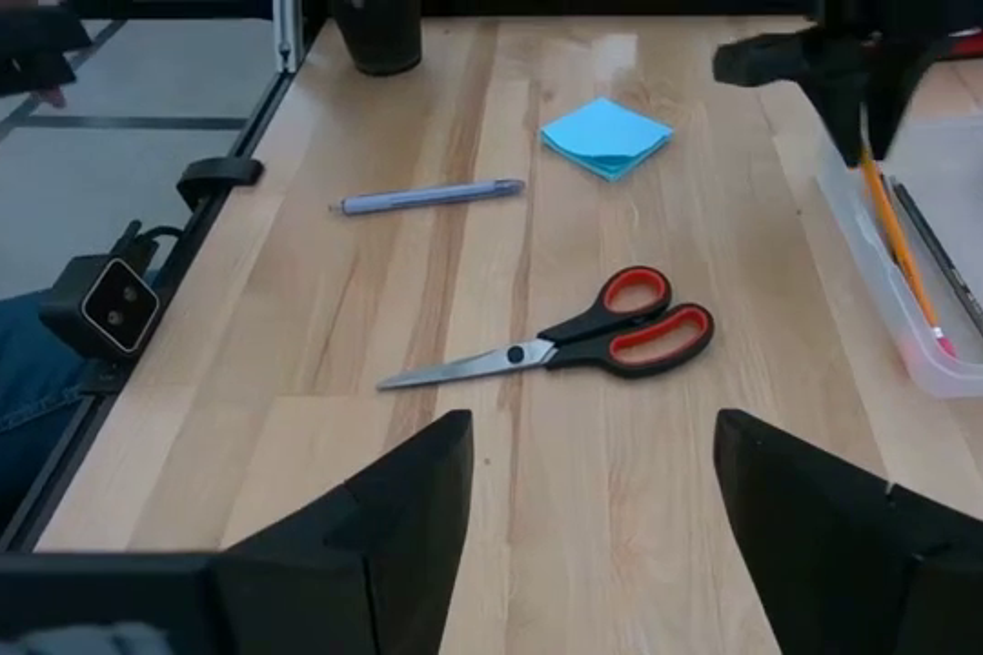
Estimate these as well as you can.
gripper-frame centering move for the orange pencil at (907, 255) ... 8.6 inches right / 1.1 inches down
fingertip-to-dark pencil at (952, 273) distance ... 14.3 inches
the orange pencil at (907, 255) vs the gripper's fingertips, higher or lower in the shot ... higher
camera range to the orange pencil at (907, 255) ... 14.3 inches
